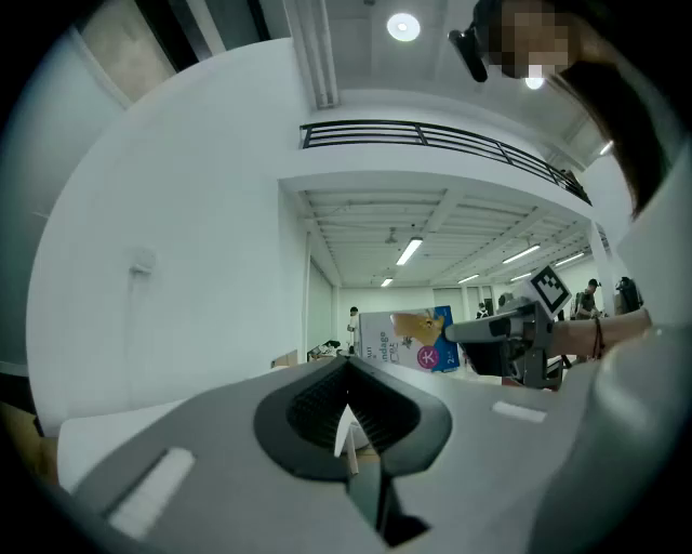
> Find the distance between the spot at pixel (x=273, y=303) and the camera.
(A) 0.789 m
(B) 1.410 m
B
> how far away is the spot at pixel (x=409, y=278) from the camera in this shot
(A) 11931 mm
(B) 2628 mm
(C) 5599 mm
C
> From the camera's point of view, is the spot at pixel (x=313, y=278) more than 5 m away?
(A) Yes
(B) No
B
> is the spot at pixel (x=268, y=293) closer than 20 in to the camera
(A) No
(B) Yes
A
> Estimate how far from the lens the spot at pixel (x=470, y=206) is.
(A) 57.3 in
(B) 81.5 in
B
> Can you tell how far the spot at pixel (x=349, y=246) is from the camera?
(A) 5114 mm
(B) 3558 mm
B
